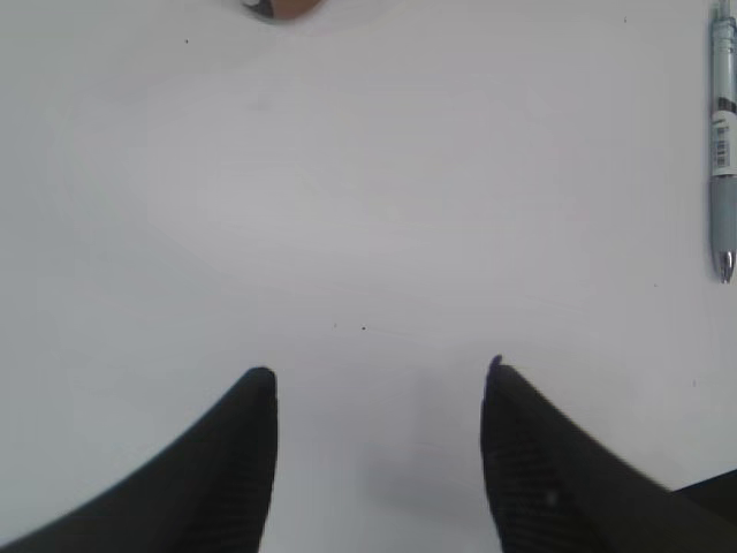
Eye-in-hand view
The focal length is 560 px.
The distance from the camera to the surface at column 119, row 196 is 30.2 centimetres.
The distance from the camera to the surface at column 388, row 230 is 30.2 centimetres.
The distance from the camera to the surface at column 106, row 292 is 30.0 centimetres.
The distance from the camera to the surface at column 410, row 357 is 30.0 centimetres.
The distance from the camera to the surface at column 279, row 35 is 30.5 centimetres.
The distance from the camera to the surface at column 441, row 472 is 29.8 centimetres.
